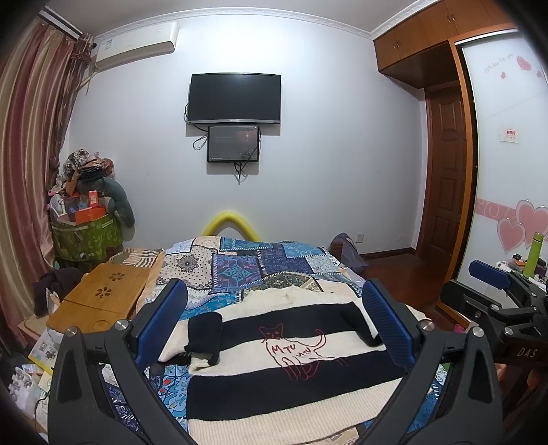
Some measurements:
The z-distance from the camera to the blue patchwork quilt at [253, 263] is 0.90 m.
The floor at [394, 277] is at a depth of 1.74 m.
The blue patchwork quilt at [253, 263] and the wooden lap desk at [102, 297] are 0.66 m apart.
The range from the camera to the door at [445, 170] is 1.63 m.
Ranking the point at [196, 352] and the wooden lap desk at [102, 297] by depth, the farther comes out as the wooden lap desk at [102, 297].
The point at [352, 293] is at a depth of 0.58 m.
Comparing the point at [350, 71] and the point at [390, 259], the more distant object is the point at [390, 259].
